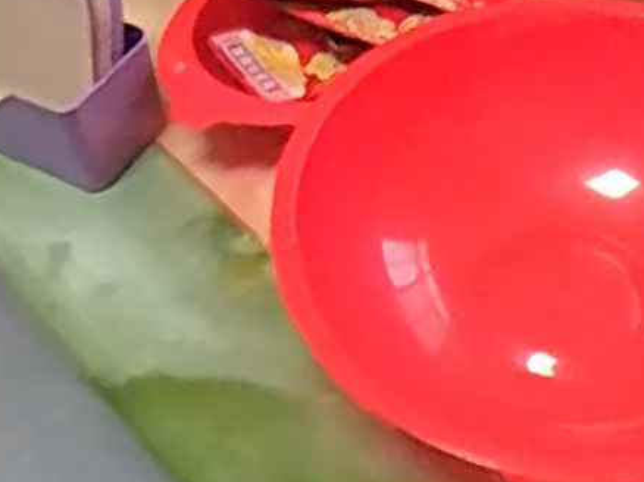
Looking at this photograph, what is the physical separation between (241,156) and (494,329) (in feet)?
0.559

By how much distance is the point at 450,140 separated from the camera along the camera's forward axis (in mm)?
503

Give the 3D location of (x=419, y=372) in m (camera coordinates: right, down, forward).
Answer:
(0.037, 0.050, 0.402)

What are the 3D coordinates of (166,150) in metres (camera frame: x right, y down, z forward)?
(-0.080, -0.047, 0.574)

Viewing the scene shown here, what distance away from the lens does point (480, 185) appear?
0.506 m

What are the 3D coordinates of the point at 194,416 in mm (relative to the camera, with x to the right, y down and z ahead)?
(-55, 77, 471)

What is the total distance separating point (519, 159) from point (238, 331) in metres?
0.155

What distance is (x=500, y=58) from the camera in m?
0.495

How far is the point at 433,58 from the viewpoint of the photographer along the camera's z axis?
1.631ft

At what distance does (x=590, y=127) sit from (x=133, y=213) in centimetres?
23.3

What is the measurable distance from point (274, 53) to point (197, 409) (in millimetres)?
203

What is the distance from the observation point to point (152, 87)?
0.550 metres

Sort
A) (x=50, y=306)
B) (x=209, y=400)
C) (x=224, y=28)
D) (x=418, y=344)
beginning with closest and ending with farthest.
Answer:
(x=418, y=344) → (x=209, y=400) → (x=50, y=306) → (x=224, y=28)

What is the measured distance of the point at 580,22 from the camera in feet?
1.598

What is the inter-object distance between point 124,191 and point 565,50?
0.236 meters

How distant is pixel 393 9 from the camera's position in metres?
0.563

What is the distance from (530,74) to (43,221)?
255 mm

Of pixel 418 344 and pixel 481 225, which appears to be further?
pixel 481 225

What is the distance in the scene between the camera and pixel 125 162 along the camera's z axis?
1.870ft

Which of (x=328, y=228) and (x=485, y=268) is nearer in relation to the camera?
(x=328, y=228)

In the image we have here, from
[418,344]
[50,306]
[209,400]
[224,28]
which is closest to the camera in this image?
[418,344]

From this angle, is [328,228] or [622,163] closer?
[328,228]

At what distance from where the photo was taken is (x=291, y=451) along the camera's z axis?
1.502 ft
